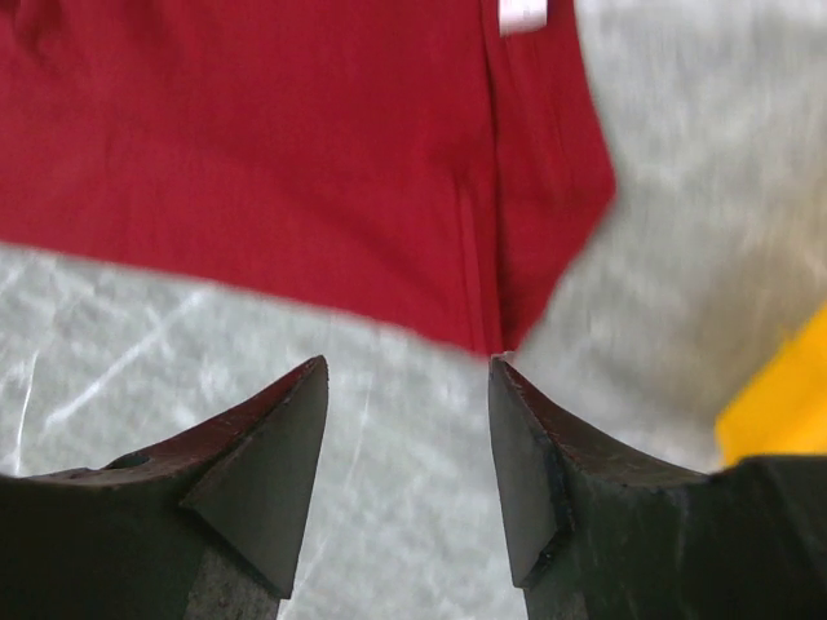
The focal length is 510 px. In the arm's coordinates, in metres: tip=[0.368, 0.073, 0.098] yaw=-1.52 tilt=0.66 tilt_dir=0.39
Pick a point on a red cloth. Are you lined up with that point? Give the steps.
Red cloth: at (383, 160)
Where the gripper would land if lowered straight down: (459, 302)
Offset right in the picture ~ -0.032 m
Offset up in the picture ~ 0.061 m
Picture right, in the arm's axes = (cos(yaw), sin(yaw)) = (cos(-1.52), sin(-1.52)) = (0.051, -0.999)
Picture up, in the arm's axes = (-sin(yaw), cos(yaw)) = (0.999, 0.051)
Move = offset right * picture right + offset up * picture up = -0.032 * (0.051, -0.999) + 0.061 * (0.999, 0.051) = (0.059, 0.035) m
New position = tip + move = (0.368, 0.073) + (0.059, 0.035) = (0.427, 0.108) m
Length of the move = sqrt(0.059**2 + 0.035**2) = 0.069 m
Lined up (within 0.02 m)? 0.069 >= 0.02, so no
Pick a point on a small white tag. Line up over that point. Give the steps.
Small white tag: at (514, 22)
Where the gripper would land if lowered straight down: (459, 302)
Offset right in the picture ~ 0.021 m
Offset up in the picture ~ 0.110 m
Picture right, in the arm's axes = (cos(yaw), sin(yaw)) = (cos(-1.52), sin(-1.52)) = (0.051, -0.999)
Picture up, in the arm's axes = (-sin(yaw), cos(yaw)) = (0.999, 0.051)
Move = offset right * picture right + offset up * picture up = 0.021 * (0.051, -0.999) + 0.110 * (0.999, 0.051) = (0.111, -0.015) m
New position = tip + move = (0.368, 0.073) + (0.111, -0.015) = (0.479, 0.058) m
Length of the move = sqrt(0.111**2 + (-0.015)**2) = 0.112 m
Lined up before moving (within 0.02 m)? 0.112 >= 0.02, so no
